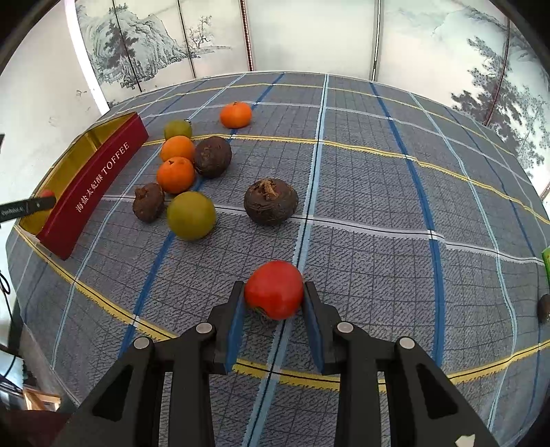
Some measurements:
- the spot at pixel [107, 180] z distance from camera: 209 millimetres
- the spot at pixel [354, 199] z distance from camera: 165 millimetres
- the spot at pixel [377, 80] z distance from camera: 575 millimetres
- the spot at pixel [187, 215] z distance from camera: 135 millimetres
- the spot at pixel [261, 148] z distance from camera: 214 millimetres
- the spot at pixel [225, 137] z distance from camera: 234 millimetres
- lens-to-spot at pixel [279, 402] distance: 92 millimetres
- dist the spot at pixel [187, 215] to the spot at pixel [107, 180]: 185 millimetres
